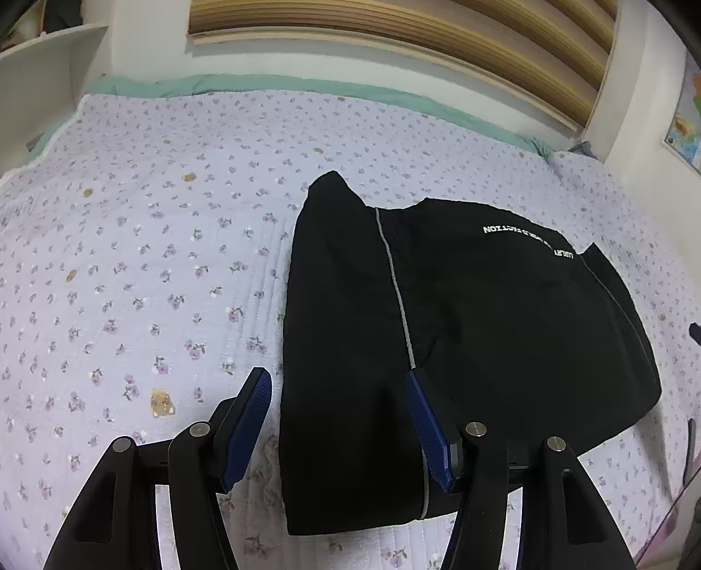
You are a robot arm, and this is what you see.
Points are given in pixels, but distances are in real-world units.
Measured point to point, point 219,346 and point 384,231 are 18.5 cm apart.
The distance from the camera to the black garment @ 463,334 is 19.9 cm.
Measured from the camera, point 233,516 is 12.2 cm away.
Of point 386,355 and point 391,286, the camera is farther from point 391,286.
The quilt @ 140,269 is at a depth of 23.5 cm.
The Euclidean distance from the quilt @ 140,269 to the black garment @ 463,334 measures 30.8 cm.
